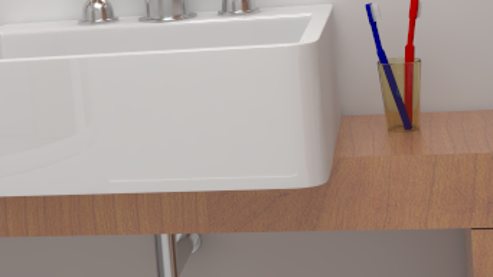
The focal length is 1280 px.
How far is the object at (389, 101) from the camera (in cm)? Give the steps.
Edges: (399, 58), (399, 131)
Real span ≈ 12.9 cm
Apparent span = 131 - 58 = 73 px
Distance = focal length · real span / apparent span = 1280 · 12.9 / 73 = 226.2 cm
